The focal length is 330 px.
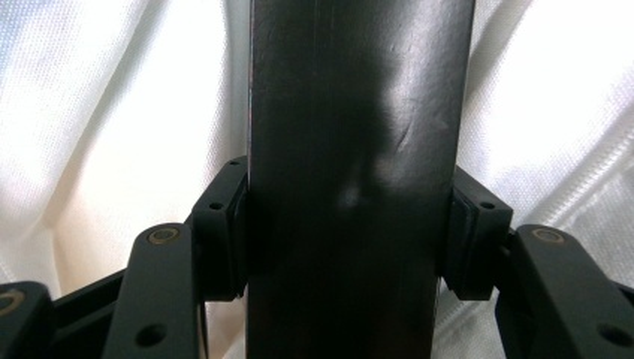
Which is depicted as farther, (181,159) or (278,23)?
(181,159)

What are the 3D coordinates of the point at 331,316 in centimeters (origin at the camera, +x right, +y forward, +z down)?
(0.4, 8.7, 3.7)

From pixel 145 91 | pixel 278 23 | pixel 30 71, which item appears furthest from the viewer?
pixel 145 91

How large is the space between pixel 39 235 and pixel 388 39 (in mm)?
162

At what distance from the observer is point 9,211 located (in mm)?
119

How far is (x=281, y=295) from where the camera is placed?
0.284ft

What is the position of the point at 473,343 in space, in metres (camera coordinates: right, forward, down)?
(0.052, 0.107, 0.054)

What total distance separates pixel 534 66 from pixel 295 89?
0.241ft

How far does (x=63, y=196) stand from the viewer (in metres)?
0.14

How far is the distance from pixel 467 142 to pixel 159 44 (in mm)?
120

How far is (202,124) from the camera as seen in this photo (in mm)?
128

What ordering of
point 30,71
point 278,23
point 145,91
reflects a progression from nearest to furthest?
point 278,23
point 30,71
point 145,91

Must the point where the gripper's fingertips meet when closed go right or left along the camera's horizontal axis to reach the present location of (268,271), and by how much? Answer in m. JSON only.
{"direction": "left", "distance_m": 0.023}

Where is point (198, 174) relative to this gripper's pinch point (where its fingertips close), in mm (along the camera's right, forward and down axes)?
(-60, 26, -4)

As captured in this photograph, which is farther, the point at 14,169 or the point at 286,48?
the point at 14,169

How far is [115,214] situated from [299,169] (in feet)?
0.37

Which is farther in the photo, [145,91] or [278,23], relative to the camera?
[145,91]

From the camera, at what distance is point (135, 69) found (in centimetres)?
13.0

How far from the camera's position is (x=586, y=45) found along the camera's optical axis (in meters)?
0.09

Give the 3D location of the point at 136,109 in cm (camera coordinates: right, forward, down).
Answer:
(-7.6, 13.6, -2.9)

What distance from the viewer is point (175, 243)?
69 millimetres

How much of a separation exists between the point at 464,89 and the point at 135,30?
0.360ft

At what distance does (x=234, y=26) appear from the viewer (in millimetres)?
124

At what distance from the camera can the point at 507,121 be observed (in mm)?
102

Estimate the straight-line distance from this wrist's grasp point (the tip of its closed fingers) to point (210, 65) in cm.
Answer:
7.0

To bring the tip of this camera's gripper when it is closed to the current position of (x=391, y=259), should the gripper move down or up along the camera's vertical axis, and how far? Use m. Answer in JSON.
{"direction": "down", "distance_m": 0.019}

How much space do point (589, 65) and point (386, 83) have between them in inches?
2.62
